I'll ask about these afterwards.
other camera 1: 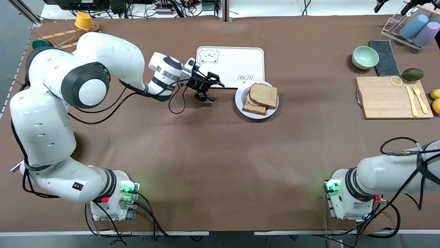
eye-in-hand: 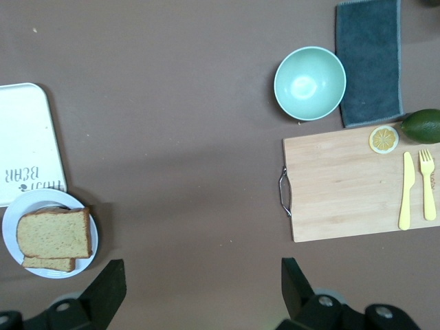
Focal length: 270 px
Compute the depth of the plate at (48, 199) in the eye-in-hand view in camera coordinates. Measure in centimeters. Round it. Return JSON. {"estimate_cm": 59}
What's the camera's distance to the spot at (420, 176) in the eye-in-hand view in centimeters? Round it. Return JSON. {"estimate_cm": 56}
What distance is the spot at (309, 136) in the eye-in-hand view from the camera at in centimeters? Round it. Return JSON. {"estimate_cm": 56}
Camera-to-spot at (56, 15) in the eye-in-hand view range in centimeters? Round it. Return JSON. {"estimate_cm": 54}
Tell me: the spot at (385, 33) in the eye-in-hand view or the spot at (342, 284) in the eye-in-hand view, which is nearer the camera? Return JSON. {"estimate": "spot at (385, 33) in the eye-in-hand view"}
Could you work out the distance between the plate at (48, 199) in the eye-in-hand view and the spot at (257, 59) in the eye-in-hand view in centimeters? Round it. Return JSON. {"estimate_cm": 54}
